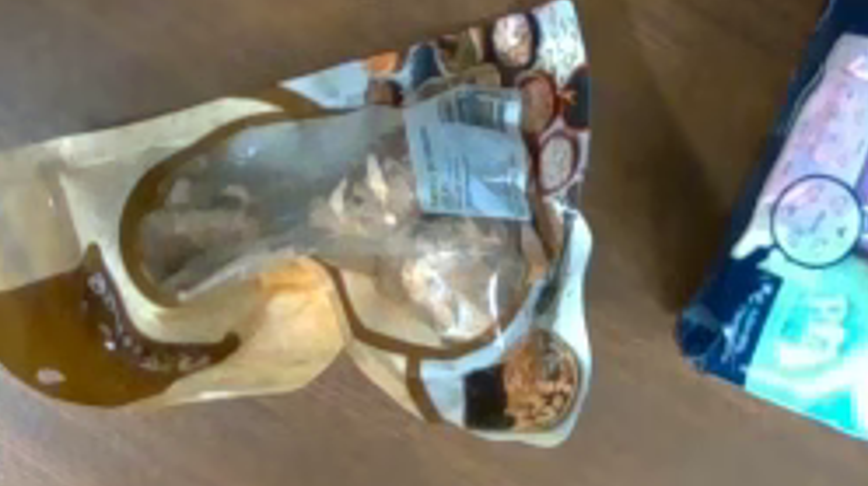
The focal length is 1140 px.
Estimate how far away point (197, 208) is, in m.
0.37
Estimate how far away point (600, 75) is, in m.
0.38
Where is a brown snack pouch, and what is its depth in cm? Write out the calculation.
Location: (327, 215)
Opposite edges: (8, 369), (579, 215)
Apparent size = sqrt((579 - 8)^2 + (369 - 215)^2) = 591 px
Physical size ≈ 17.7 cm
Distance from the camera = focal length * physical size / apparent size = 1140 * 17.7 / 591 = 34.1 cm
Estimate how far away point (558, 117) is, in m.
0.37
